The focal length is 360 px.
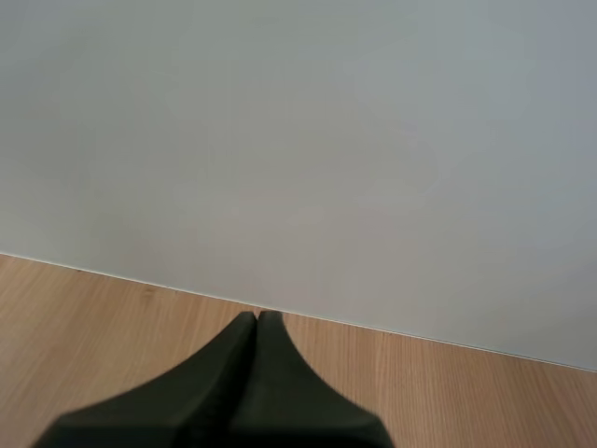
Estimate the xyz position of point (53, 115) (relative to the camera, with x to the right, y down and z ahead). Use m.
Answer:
(-0.149, -0.068, 0.216)

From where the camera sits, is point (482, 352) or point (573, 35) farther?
point (482, 352)

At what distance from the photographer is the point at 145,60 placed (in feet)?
0.602

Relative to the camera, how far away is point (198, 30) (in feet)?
0.557

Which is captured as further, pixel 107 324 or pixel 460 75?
pixel 107 324

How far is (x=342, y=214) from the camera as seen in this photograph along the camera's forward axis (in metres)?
0.245

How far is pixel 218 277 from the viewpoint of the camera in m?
0.320

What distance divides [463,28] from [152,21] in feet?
0.465

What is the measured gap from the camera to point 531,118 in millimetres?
180

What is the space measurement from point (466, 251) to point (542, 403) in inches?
7.33

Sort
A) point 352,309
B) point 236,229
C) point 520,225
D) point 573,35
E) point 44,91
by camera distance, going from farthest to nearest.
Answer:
1. point 352,309
2. point 236,229
3. point 520,225
4. point 44,91
5. point 573,35

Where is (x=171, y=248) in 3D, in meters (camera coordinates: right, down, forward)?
(-0.107, 0.017, 0.298)

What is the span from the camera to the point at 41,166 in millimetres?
248

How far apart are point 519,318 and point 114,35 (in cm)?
35.4

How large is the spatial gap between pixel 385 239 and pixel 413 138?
8.3 cm

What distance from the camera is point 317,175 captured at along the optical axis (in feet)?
0.735

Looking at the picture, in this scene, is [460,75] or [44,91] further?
[44,91]

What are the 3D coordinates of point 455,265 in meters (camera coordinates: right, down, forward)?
(0.116, 0.028, 0.269)

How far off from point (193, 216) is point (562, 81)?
0.231 meters

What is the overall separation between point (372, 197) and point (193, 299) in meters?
0.201

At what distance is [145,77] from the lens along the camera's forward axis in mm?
191

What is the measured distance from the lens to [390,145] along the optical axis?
0.202m

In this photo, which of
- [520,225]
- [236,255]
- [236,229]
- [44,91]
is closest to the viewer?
[44,91]
